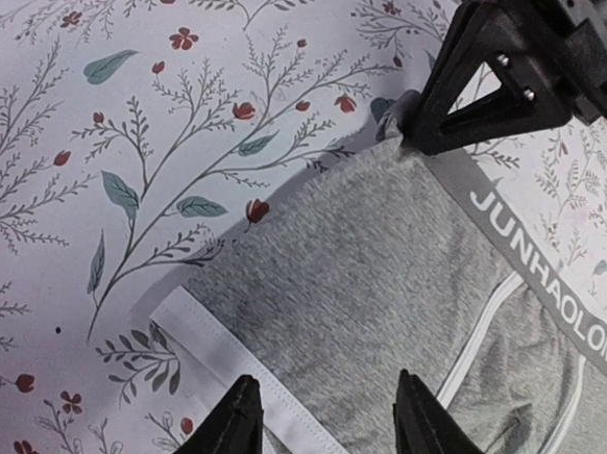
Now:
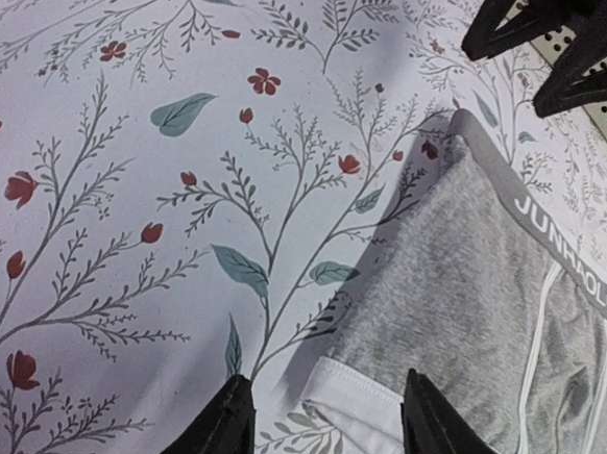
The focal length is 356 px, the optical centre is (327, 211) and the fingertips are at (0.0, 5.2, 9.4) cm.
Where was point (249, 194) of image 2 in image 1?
[142, 131]
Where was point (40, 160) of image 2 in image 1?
[2, 102]
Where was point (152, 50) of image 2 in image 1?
[100, 17]
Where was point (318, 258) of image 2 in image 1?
[188, 192]
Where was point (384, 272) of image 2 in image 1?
[268, 226]
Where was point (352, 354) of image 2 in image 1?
[212, 295]
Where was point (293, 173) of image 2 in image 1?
[185, 116]
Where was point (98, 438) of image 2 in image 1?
out of view
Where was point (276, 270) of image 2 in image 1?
[148, 197]
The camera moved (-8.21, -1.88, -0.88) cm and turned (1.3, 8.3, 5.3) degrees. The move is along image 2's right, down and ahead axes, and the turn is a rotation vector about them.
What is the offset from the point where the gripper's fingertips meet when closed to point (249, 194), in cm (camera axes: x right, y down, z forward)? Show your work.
In image 1: (142, 131)
Lens distortion: too large to triangulate
Estimated depth ≈ 15.0 cm
Right of the camera = (x − centre x) × depth ÷ focal length = (249 − 327) × 15.0 ÷ 356 = -3.3 cm
Down from the camera = (y − centre y) × depth ÷ focal length = (194 − 211) × 15.0 ÷ 356 = -0.7 cm
Offset = (right, down, depth) − fingertips = (-3.3, -0.7, 15.0) − (0.0, 5.2, 9.4) = (-3.3, -5.9, 5.6) cm
Between the fingers? no
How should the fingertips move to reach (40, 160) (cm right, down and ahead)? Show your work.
In image 1: (2, 102)
Lens distortion: too large to triangulate
Estimated depth ≈ 11.7 cm
Right of the camera ≈ -12.3 cm
Down from the camera ≈ -2.2 cm
Offset = (right, down, depth) − fingertips = (-12.3, -2.2, 11.7) − (0.0, 5.2, 9.4) = (-12.3, -7.4, 2.3) cm
Between the fingers? no
